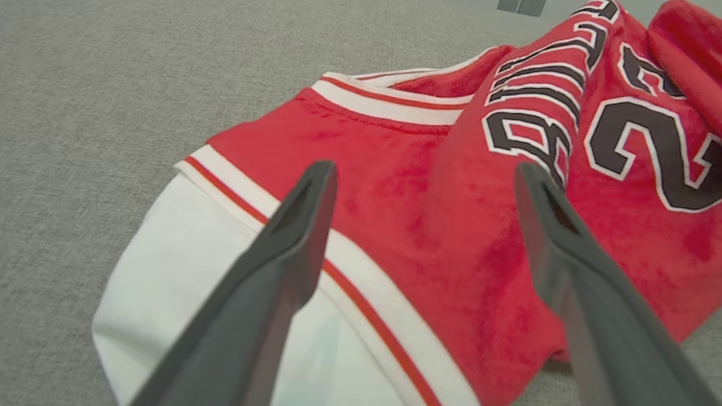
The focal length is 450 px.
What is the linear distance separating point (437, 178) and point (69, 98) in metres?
0.196

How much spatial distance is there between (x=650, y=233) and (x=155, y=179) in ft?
0.710

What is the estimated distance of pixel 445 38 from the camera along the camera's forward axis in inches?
12.52

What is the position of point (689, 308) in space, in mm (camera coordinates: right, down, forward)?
(130, 43, 165)

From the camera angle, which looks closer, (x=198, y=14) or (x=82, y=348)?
(x=82, y=348)

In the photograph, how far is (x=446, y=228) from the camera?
5.89 inches

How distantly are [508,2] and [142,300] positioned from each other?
693 millimetres

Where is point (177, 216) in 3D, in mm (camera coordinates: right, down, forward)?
(-69, 4, 179)

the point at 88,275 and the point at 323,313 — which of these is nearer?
the point at 323,313

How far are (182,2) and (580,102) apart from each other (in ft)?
0.929

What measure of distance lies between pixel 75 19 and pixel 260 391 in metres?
0.313

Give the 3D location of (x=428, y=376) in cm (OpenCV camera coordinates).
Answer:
(1.9, 4.8, 12.6)

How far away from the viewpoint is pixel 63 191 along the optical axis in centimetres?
19.7

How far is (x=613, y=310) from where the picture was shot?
6.7 centimetres

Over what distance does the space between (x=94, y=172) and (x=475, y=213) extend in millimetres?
166

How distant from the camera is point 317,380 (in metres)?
0.122

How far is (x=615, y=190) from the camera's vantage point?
189 millimetres

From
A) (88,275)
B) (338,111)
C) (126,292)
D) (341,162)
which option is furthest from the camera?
(338,111)

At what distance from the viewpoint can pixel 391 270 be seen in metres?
0.144

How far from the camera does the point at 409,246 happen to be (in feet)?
0.504

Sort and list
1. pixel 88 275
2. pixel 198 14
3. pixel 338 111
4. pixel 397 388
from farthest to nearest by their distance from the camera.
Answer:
pixel 198 14
pixel 338 111
pixel 88 275
pixel 397 388

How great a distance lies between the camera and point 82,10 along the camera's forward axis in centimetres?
30.0

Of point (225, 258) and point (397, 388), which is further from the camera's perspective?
point (225, 258)
